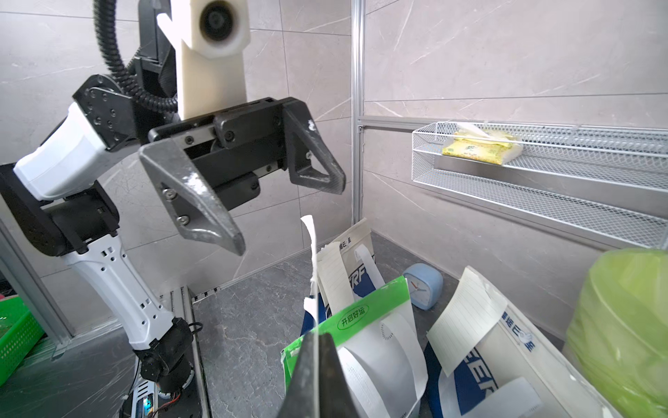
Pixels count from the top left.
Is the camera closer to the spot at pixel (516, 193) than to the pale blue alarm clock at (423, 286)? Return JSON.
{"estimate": true}
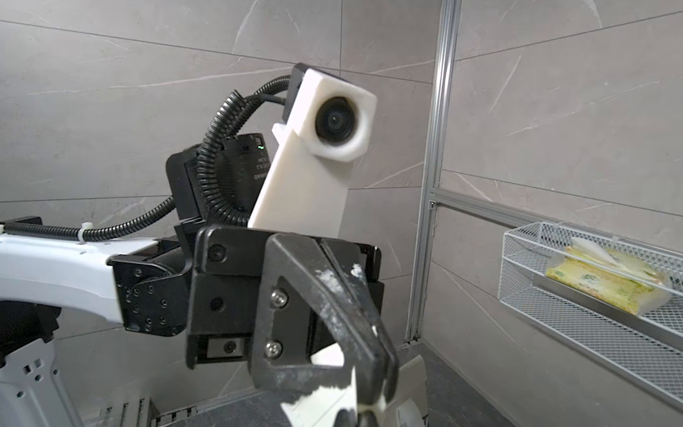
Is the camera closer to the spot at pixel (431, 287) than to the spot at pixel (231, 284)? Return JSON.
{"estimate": false}
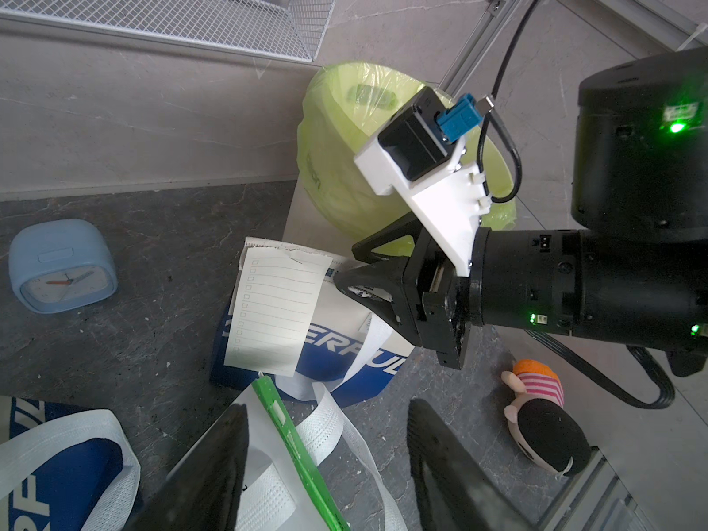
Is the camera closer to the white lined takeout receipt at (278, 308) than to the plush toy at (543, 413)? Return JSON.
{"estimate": true}
